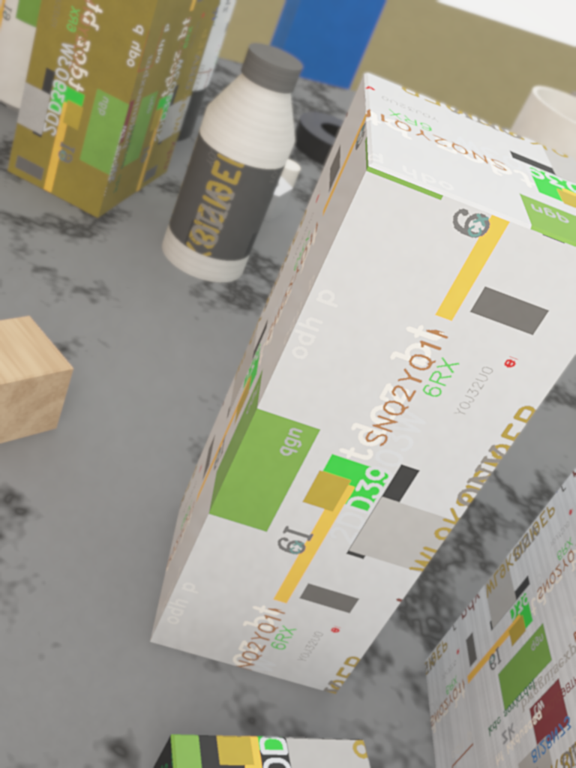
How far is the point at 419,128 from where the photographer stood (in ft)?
0.771

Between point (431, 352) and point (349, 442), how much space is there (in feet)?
0.123

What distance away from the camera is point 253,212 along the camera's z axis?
19.23 inches

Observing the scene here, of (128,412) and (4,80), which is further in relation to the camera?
(4,80)

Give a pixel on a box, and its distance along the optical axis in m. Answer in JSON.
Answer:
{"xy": [374, 386], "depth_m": 0.238}

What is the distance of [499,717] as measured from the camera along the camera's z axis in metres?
0.281

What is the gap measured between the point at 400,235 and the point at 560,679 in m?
0.140

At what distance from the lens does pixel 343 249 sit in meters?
0.215

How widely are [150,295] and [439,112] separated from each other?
9.98 inches

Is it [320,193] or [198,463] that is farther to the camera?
[198,463]

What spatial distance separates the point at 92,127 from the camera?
490 mm

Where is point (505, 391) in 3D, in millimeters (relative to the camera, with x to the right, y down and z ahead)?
(59, 2, 237)

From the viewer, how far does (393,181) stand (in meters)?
0.204

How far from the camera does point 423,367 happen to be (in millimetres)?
234

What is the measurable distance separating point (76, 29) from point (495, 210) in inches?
13.27

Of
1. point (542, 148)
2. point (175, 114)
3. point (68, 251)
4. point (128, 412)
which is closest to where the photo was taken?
point (542, 148)

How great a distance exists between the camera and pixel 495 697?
287 mm

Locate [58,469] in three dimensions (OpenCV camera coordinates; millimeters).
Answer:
(-93, 35, 355)
